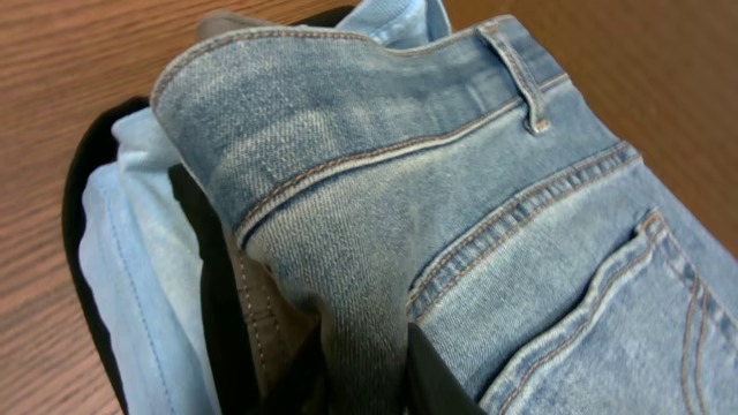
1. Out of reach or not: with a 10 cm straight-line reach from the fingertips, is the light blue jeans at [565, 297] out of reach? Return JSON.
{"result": false}
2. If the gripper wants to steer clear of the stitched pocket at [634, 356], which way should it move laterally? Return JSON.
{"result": "left"}
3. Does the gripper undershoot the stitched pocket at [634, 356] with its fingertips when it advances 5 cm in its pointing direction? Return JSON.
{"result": false}
